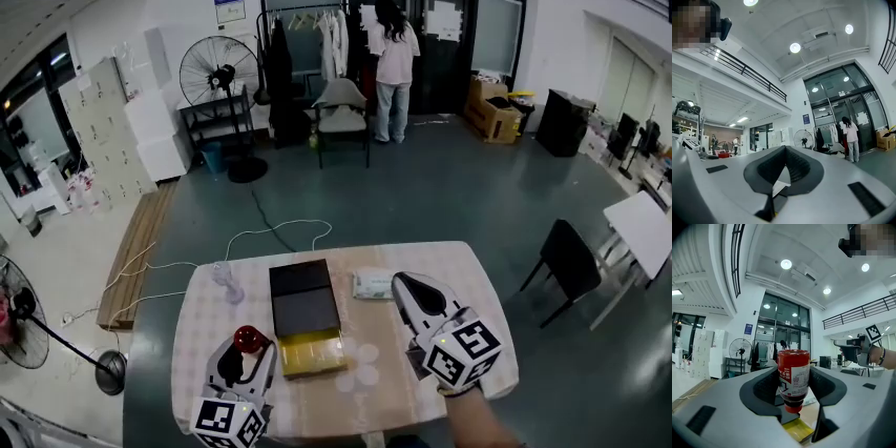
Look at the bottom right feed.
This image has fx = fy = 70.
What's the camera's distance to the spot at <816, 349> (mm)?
4592 mm or so.
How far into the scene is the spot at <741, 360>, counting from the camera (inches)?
80.2 in.
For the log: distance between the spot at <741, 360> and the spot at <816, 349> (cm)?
It comes to 471.4 cm.
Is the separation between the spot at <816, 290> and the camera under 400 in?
Yes.
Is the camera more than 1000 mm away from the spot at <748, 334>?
Yes.
